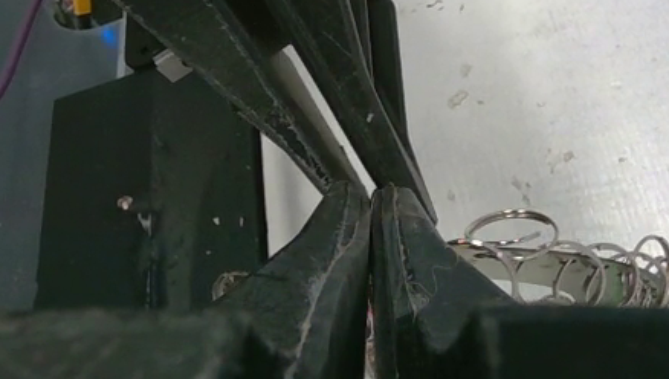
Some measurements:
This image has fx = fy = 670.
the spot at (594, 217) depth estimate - 28.4 cm
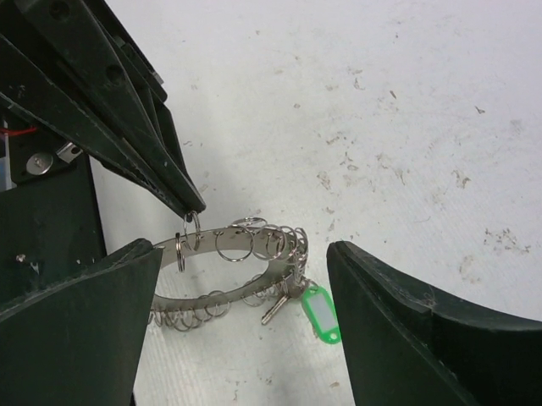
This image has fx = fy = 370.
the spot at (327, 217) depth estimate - 35.6 cm
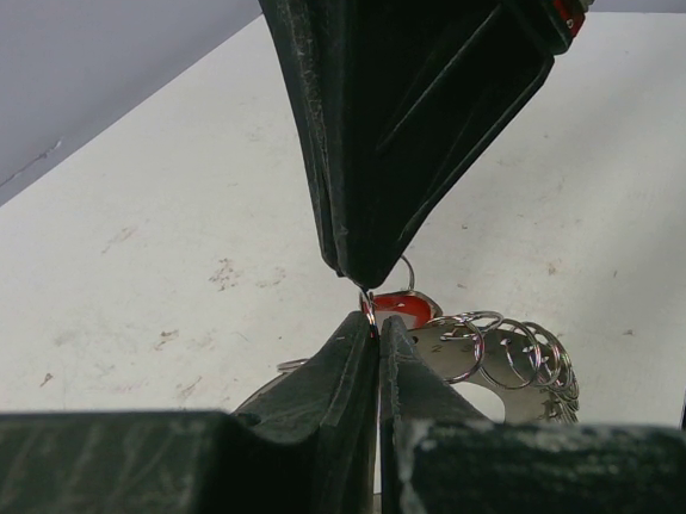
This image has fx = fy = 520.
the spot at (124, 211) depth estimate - 55.8 cm
